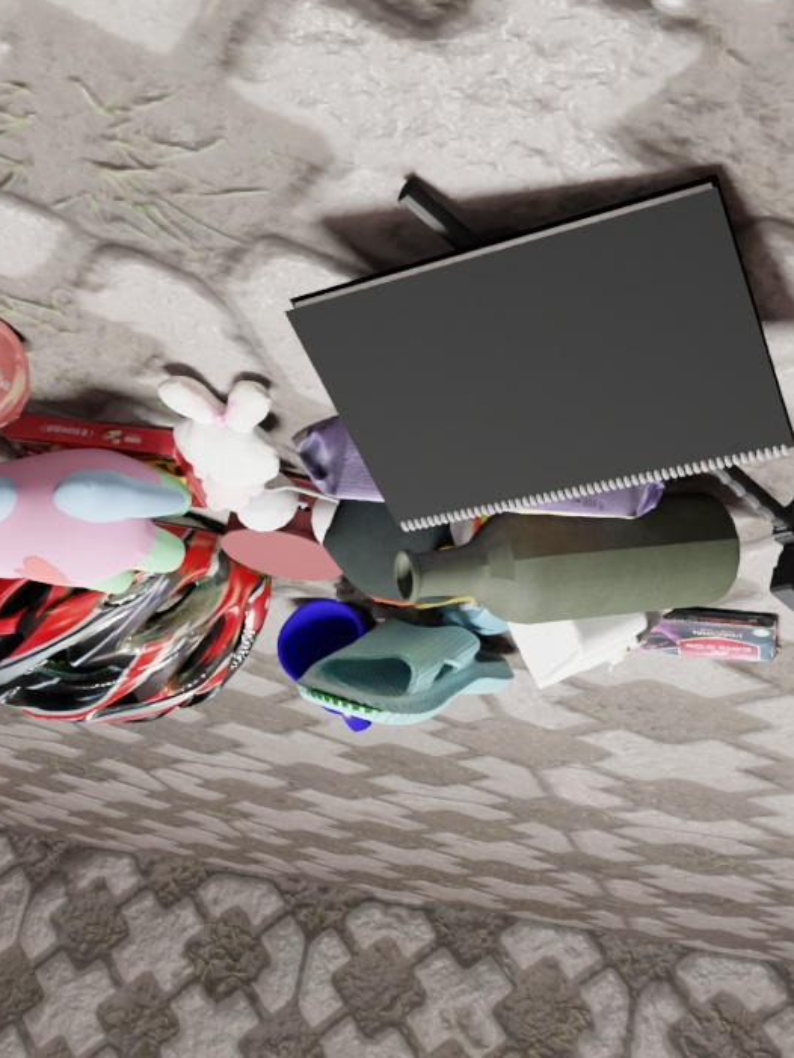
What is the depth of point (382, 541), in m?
0.866
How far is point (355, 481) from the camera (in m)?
0.757
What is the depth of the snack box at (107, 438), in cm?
99.5
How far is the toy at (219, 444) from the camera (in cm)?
89.8
